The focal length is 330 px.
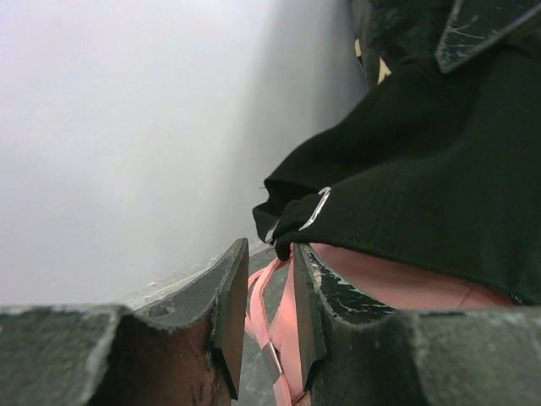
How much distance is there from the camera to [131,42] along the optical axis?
1.523ft

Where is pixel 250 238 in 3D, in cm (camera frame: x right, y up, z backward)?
(-5.0, -7.3, -66.1)

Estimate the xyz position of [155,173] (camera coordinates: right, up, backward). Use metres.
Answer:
(-0.192, 0.046, -0.525)

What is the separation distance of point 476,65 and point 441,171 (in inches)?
2.17

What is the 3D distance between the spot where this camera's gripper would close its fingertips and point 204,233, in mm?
471

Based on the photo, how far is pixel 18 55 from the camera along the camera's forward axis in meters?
0.41

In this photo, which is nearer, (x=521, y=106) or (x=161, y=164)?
(x=521, y=106)

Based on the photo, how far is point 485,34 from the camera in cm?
14.7

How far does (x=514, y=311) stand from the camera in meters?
0.03

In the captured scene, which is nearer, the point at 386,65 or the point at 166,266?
the point at 386,65

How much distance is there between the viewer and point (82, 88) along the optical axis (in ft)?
1.47

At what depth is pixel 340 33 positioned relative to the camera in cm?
67.4

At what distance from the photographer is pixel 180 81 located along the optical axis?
1.685ft

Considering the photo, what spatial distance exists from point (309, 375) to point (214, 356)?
35mm

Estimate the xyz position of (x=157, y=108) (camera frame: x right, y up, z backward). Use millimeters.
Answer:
(-181, 144, -504)

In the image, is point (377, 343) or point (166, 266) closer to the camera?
point (377, 343)

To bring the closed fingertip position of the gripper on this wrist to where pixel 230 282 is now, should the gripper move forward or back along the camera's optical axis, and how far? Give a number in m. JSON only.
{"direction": "back", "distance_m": 0.057}

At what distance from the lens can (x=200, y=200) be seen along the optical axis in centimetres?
58.0

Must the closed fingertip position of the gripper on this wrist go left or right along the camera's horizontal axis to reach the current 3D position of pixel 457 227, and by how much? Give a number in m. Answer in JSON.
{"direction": "right", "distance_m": 0.081}

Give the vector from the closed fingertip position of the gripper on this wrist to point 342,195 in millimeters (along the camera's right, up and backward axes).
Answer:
(33, 22, -3)

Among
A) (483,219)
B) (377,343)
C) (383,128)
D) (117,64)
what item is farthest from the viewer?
(117,64)

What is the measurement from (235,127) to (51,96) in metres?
0.27

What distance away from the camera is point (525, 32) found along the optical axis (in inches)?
5.52

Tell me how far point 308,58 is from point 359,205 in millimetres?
571

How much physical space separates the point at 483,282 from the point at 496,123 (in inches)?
2.83

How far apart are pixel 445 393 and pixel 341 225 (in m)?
0.11

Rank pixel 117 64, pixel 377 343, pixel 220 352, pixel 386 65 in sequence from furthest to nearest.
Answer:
pixel 386 65 → pixel 117 64 → pixel 220 352 → pixel 377 343
